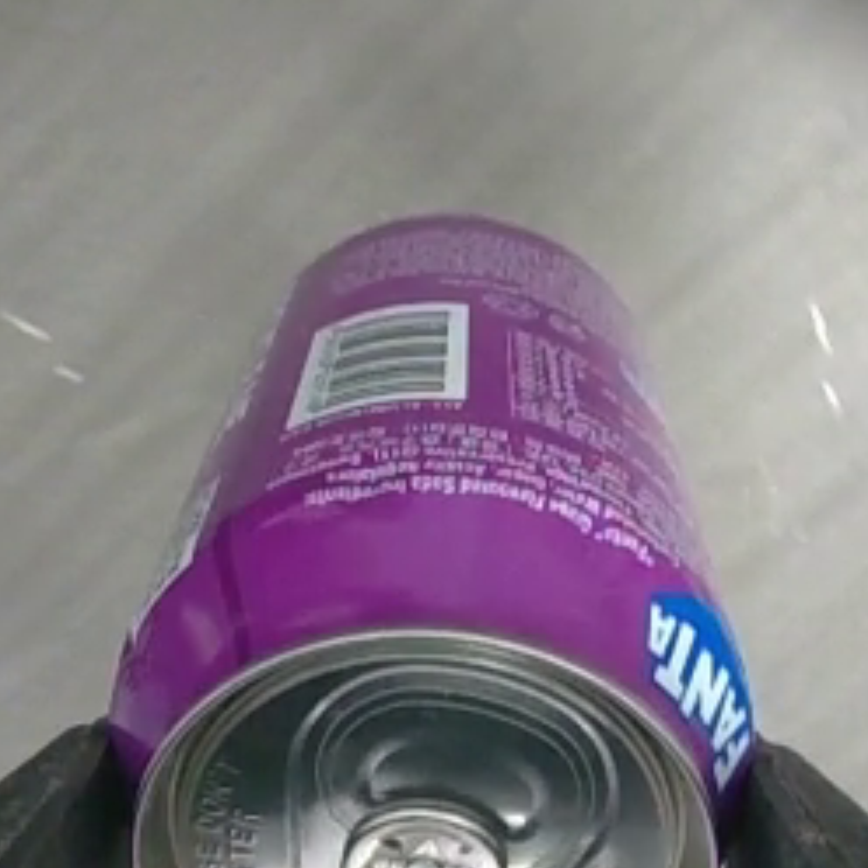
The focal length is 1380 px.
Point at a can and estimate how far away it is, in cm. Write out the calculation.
Pixel: (428, 719)
Edges: (115, 693), (715, 607)
Size in pixels = sqrt((715 - 115)^2 + (693 - 607)^2) = 606 px
Real size ≈ 5.7 cm
Depth = focal length * real size / size in pixels = 1380 * 5.7 / 606 = 13.0 cm
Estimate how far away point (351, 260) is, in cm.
18.1
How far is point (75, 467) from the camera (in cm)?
37.5
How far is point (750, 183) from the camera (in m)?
0.323
